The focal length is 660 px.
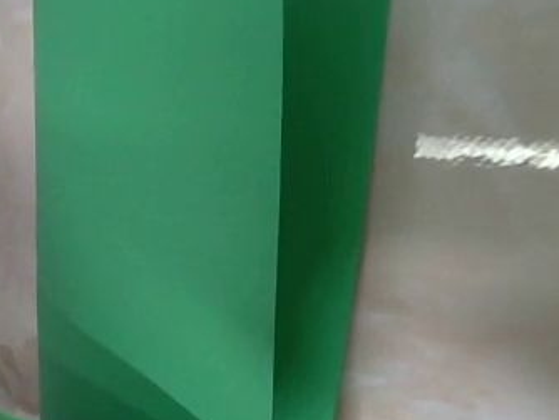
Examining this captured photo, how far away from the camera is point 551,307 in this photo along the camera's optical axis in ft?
0.35

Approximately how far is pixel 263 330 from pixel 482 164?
5.1 cm

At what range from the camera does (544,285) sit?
10.6cm

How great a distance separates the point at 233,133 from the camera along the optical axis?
0.421 ft

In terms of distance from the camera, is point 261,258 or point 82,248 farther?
point 82,248

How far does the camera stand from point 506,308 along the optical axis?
110mm

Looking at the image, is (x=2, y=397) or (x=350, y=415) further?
(x=2, y=397)

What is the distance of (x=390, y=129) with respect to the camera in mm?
117

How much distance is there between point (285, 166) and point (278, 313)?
0.03m

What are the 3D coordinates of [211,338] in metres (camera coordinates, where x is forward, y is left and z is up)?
(0.140, 0.015, -0.028)

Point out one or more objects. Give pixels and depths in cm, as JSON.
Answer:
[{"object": "paper", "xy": [164, 193], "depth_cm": 14.2}]

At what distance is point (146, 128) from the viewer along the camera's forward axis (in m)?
0.14

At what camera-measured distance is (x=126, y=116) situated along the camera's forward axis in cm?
14.3

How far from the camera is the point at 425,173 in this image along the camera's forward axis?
0.374ft

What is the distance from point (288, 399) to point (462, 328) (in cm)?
3.9

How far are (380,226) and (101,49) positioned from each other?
0.236ft

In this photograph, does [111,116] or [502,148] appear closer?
[502,148]

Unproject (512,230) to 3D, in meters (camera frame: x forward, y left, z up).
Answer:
(0.108, -0.036, -0.003)
